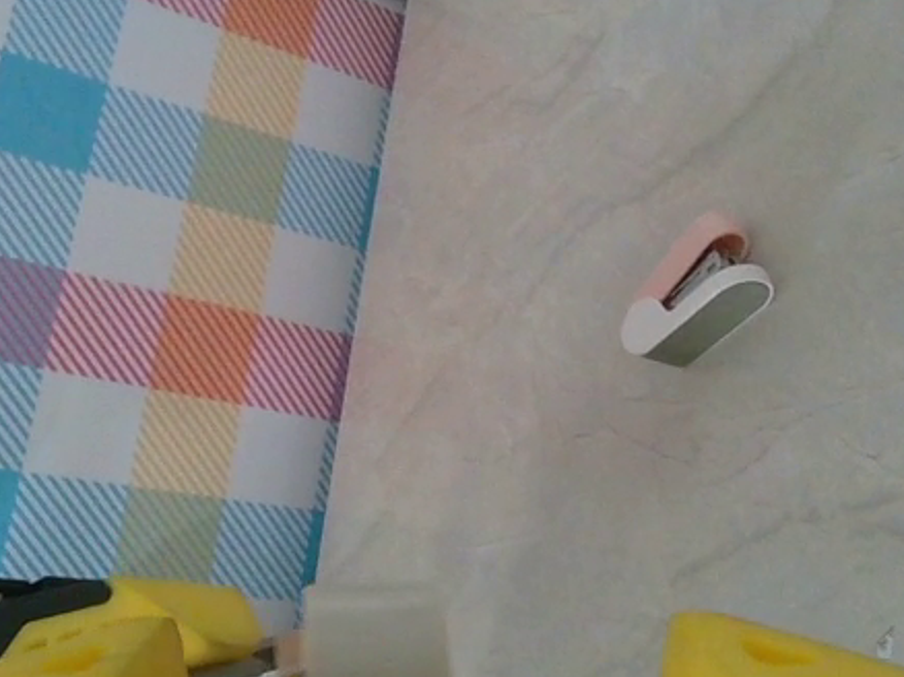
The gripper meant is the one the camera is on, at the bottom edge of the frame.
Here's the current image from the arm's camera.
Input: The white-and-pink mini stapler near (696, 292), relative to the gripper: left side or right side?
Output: Right
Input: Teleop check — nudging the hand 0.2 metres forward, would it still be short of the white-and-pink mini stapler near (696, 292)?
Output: Yes
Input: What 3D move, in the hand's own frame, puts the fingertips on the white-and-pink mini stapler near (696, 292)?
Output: Right by 0.115 metres, down by 0.050 metres and forward by 0.236 metres
